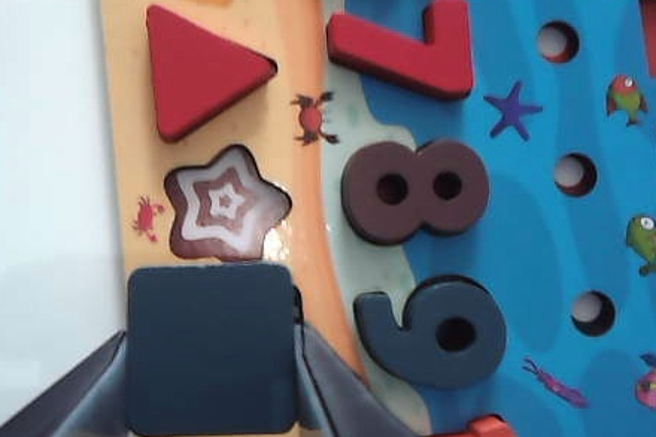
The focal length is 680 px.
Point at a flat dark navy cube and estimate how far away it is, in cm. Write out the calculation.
Pixel: (210, 349)
Edges: (211, 266), (214, 436)
Size in pixels = sqrt((214 - 211)^2 + (436 - 266)^2) = 170 px
Actual size ≈ 2.8 cm
Depth = focal length * actual size / size in pixels = 680 * 2.8 / 170 = 11.2 cm
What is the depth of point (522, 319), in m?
0.170
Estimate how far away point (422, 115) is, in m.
0.170
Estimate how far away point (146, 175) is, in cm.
16.8
